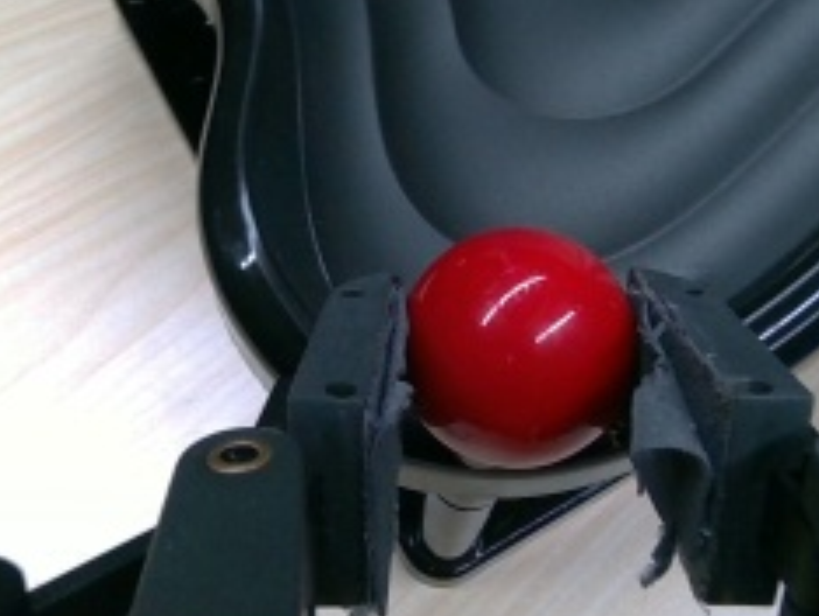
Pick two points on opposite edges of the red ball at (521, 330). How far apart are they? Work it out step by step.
Actual span ≈ 3.0 cm
Edges: (521, 229), (521, 467)
Span in pixels = 467 - 229 = 238 px
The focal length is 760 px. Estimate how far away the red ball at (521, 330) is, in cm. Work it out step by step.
Depth = focal length · actual span / span in pixels = 760 · 3.0 / 238 = 9.6 cm
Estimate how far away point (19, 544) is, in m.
0.215
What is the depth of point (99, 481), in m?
0.225
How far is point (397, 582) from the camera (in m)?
0.217
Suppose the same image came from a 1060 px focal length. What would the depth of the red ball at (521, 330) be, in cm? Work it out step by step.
Depth = focal length · actual span / span in pixels = 1060 · 3.0 / 238 = 13.4 cm
